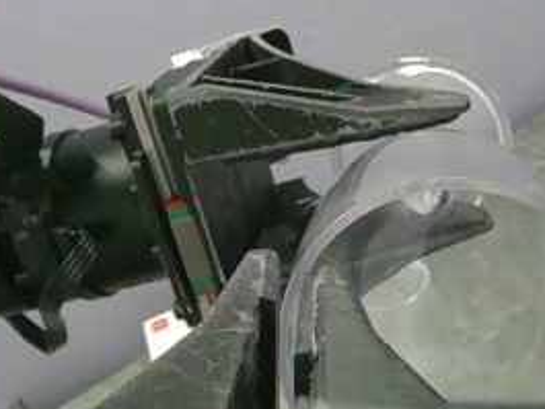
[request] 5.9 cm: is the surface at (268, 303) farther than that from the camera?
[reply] Yes.
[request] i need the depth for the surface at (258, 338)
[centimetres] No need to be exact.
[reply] 11 cm.
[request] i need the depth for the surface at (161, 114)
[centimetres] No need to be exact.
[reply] 25 cm.
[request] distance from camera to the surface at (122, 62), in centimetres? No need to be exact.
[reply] 67 cm.
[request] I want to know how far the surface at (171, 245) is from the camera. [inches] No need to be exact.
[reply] 11 in.
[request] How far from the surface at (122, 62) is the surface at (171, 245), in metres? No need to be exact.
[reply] 0.42 m.
